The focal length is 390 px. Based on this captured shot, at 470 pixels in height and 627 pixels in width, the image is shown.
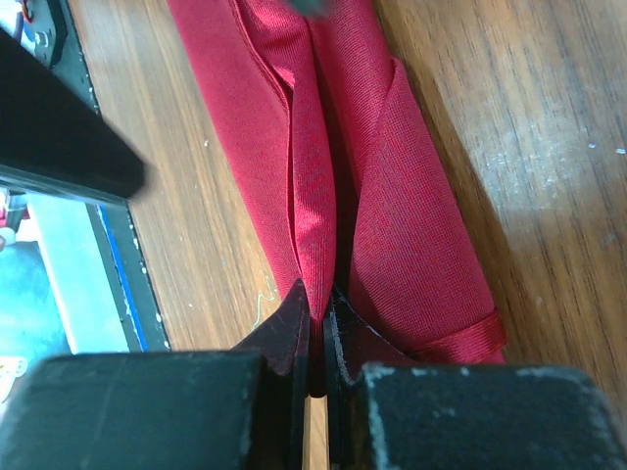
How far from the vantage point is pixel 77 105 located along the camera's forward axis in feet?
0.29

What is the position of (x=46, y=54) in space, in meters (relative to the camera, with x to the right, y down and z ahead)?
(-0.254, -0.173, 0.352)

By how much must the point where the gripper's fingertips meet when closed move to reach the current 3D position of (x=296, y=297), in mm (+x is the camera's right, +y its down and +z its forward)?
(-6, 0, -29)

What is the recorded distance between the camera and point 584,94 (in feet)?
0.27

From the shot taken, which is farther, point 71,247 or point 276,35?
point 71,247

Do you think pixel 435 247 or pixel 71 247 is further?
pixel 71 247

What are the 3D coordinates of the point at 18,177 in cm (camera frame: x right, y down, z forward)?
(-5.8, -1.2, 7.3)

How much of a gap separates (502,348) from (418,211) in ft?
0.14

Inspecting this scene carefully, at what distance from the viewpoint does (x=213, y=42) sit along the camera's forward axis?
0.15 meters

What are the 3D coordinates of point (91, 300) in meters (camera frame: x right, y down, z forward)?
(-0.296, 0.076, 0.492)

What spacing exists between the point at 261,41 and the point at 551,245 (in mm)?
107

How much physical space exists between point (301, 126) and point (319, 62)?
2.3cm

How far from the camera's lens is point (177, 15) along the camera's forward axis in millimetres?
166

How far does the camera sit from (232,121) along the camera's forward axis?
156 mm

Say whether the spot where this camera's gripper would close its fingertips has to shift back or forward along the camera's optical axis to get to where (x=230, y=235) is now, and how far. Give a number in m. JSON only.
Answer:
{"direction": "forward", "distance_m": 0.056}

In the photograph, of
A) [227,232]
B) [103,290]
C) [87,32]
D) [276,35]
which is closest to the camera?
[276,35]

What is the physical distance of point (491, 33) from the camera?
0.09 metres

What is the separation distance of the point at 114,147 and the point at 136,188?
0.037 ft

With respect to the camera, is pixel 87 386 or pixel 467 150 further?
pixel 467 150

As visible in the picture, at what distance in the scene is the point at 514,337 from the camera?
0.10 m

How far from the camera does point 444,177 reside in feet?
0.34

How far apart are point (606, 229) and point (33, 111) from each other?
0.12m

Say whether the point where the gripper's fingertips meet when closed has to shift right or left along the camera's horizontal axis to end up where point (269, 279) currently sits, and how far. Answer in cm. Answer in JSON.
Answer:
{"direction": "left", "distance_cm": 2.4}

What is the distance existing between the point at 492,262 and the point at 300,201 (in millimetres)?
57

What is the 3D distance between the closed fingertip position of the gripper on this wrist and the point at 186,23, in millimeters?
125

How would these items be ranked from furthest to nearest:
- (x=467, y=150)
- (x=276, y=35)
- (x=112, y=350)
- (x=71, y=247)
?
1. (x=71, y=247)
2. (x=112, y=350)
3. (x=276, y=35)
4. (x=467, y=150)

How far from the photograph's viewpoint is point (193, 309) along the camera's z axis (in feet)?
0.88
